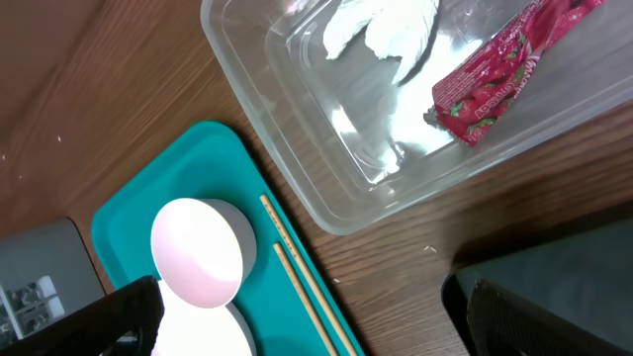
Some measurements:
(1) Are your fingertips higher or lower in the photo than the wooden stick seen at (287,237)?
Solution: Lower
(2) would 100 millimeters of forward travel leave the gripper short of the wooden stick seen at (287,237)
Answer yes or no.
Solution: Yes
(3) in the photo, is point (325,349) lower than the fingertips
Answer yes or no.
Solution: Yes
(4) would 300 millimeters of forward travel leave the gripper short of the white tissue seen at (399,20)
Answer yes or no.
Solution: No
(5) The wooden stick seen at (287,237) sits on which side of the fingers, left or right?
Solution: Left
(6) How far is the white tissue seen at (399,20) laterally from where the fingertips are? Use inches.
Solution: Right: 2.5 inches
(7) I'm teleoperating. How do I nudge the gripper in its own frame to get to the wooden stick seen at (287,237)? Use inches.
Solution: Left: 1.1 inches, down: 4.9 inches, forward: 8.0 inches
